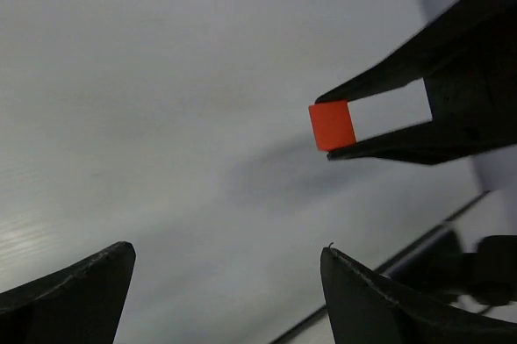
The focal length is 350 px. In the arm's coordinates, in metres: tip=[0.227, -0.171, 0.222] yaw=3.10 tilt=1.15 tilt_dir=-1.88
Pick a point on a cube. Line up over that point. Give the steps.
Cube: at (332, 125)
Going straight down, the gripper lands at: (118, 267)
Gap right in the image ~ 0.078 m
Gap up in the image ~ 0.082 m
Image right, in the arm's axes = (cos(yaw), sin(yaw)) = (cos(3.10), sin(3.10)) = (-0.999, 0.042)
Image up, in the arm's axes = (-sin(yaw), cos(yaw)) = (-0.042, -0.999)
Move = gap right * image right + gap up * image up = 0.078 * (-0.999, 0.042) + 0.082 * (-0.042, -0.999) = (-0.081, -0.079) m
Target = tip + move = (0.227, -0.171) + (-0.081, -0.079) = (0.146, -0.250) m
Length of the move = sqrt((-0.081)**2 + (-0.079)**2) = 0.113 m
Already lined up (within 0.02 m)? 0.113 >= 0.02, so no
